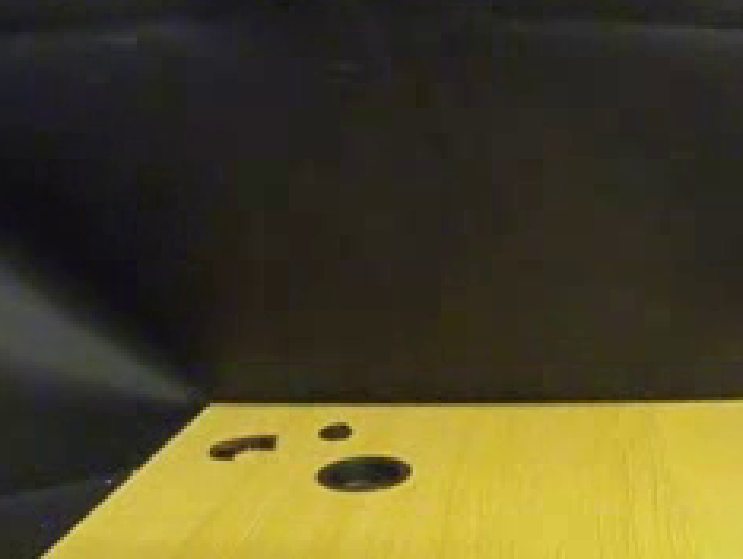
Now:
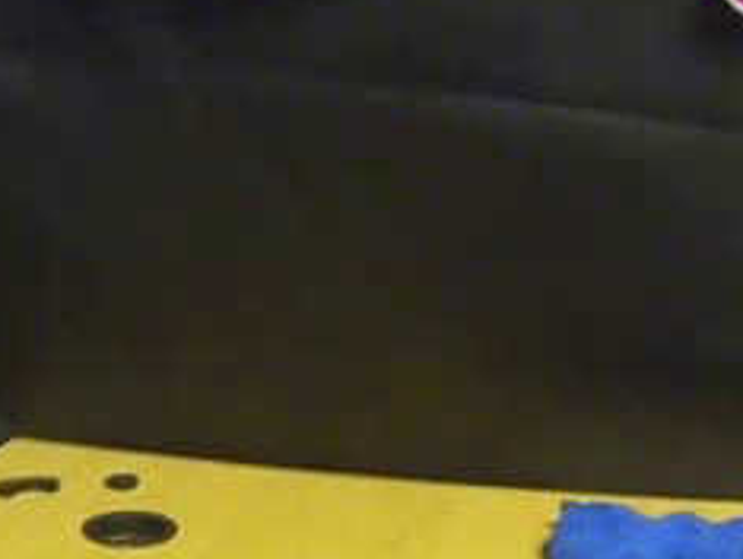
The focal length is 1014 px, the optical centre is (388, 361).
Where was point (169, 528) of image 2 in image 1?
[401, 469]
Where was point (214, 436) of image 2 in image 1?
[416, 379]
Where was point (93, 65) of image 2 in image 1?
[283, 26]
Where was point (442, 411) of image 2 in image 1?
[654, 333]
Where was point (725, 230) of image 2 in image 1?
out of view
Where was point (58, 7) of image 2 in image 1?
out of view
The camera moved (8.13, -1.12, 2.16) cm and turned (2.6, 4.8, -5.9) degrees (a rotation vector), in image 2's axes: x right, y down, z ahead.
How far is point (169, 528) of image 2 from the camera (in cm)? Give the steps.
Same point in image 1: (401, 469)
Lens distortion: too large to triangulate
Depth by eye ≈ 56.9 cm
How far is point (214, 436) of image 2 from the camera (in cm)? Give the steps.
Same point in image 1: (416, 379)
Lens distortion: too large to triangulate
Depth by eye ≈ 63.8 cm
